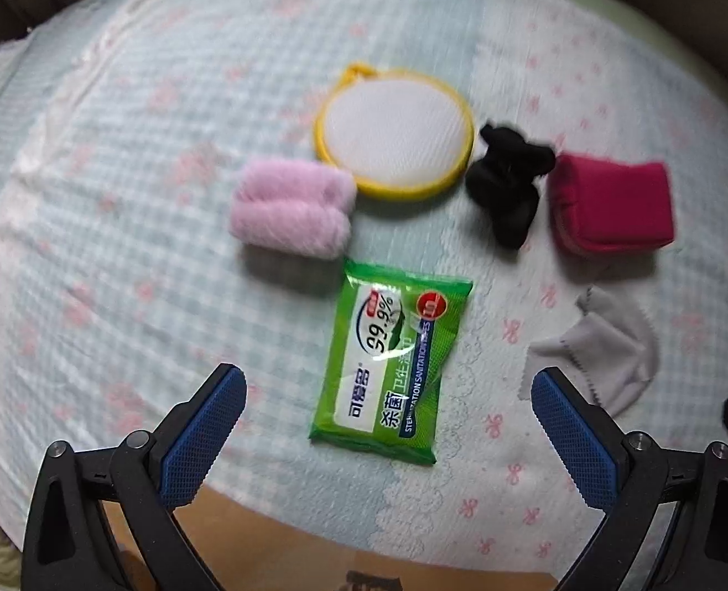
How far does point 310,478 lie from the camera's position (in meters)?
0.181

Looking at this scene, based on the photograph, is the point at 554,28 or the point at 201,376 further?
the point at 554,28

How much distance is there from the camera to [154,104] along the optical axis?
0.232m

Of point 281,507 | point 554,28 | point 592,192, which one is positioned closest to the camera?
point 592,192

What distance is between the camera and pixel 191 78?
0.234 m

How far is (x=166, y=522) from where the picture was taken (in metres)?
0.048

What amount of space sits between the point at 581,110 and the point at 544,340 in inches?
7.45

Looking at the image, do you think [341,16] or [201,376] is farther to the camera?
[341,16]

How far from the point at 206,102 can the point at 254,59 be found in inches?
2.18

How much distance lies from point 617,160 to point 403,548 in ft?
1.037

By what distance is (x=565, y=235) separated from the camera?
7.10 inches

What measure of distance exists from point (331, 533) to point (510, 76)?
13.89 inches

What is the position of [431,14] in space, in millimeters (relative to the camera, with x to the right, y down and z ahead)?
(57, -255, 228)

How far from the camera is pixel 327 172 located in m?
0.165

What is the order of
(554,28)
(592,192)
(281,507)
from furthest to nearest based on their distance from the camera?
(554,28) → (281,507) → (592,192)

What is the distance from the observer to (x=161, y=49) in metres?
0.248

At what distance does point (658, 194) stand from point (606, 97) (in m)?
0.125

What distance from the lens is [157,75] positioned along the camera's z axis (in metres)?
0.240

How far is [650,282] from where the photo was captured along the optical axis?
181mm

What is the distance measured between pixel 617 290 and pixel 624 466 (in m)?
0.174

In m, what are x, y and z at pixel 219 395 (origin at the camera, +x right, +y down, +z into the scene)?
(-0.045, 0.031, 0.095)

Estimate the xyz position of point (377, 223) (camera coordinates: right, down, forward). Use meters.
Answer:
(0.008, -0.043, 0.201)

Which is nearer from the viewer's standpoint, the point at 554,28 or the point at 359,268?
the point at 359,268
